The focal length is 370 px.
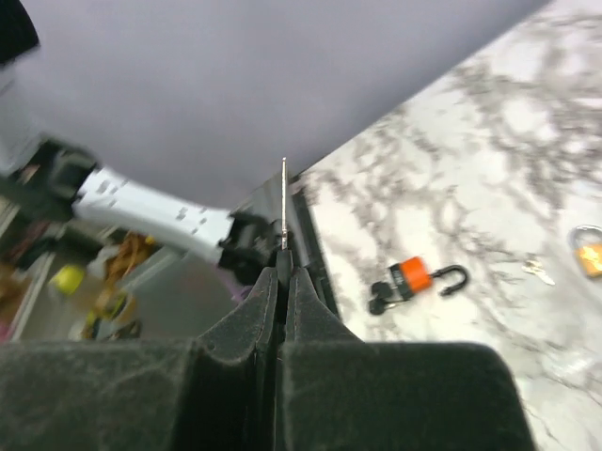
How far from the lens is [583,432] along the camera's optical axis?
0.30 metres

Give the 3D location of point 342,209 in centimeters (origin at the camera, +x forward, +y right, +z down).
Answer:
(62.8, 6.7, -3.0)

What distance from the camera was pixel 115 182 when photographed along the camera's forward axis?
47.5 centimetres

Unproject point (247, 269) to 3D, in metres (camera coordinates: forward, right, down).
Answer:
(0.509, -0.077, 0.057)

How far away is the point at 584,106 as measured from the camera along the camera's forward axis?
467 millimetres

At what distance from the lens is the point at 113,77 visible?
2.027 feet

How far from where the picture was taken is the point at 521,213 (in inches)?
17.24

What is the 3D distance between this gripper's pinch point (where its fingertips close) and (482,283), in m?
0.35

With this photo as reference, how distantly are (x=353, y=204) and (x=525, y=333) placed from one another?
32.4 centimetres

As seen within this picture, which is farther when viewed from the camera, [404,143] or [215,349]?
[404,143]

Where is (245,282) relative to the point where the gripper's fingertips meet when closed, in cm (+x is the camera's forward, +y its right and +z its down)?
(38.8, -7.9, 6.0)

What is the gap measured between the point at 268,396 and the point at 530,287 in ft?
1.33

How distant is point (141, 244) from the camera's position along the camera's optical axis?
2199 mm

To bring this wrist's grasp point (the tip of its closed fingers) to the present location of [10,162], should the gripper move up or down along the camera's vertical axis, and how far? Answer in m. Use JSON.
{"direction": "up", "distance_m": 0.094}

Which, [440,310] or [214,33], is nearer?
[440,310]

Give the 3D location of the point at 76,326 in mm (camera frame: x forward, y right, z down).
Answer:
(2322, -1442, 630)

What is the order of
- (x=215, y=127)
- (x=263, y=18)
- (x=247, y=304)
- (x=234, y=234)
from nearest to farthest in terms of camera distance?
(x=247, y=304), (x=234, y=234), (x=263, y=18), (x=215, y=127)

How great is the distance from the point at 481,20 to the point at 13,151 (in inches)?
29.74

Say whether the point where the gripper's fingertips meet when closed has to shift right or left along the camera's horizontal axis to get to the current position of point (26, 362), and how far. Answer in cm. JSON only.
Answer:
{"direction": "left", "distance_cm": 1.9}

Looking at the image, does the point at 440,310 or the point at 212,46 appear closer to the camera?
the point at 440,310

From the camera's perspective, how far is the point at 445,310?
42.8 centimetres

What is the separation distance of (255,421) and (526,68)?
0.67 m

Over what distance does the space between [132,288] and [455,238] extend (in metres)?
0.78

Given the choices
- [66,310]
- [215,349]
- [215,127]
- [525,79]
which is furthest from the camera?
[66,310]

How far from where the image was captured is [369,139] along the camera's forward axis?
69.5 centimetres

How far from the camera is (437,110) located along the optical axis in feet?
2.05

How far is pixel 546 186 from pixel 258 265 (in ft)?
1.22
